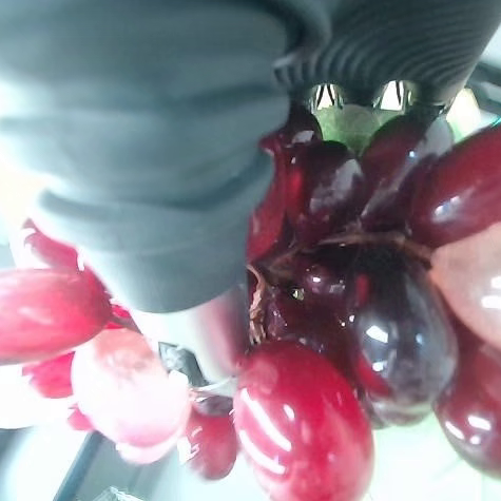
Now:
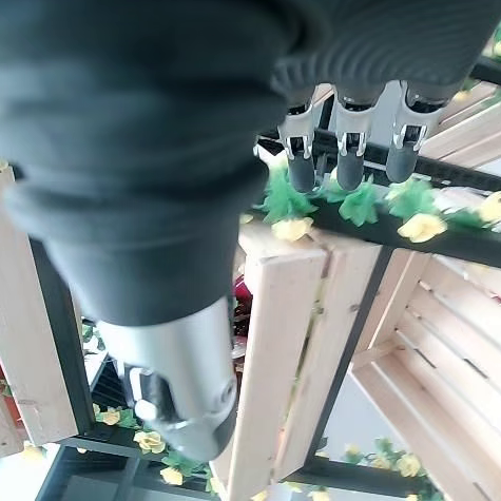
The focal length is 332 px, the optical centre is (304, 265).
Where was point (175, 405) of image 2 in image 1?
on the gripper
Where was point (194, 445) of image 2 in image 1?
moved
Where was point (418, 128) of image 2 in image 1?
moved
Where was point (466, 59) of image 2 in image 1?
on the gripper
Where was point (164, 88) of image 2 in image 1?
on the gripper
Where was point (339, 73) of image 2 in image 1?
on the gripper
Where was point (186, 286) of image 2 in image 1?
on the gripper
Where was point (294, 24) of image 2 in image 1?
on the gripper
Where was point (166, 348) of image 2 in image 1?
on the gripper
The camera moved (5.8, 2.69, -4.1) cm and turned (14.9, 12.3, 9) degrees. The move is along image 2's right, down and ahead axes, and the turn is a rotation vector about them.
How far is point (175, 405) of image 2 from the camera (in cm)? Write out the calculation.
Match in image 1: it moves with the camera, so can't triangulate
Depth by eye ≈ 7.9 cm
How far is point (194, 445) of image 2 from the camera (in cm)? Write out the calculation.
Match in image 1: it moved, so can't triangulate
Depth by eye ≈ 9.0 cm
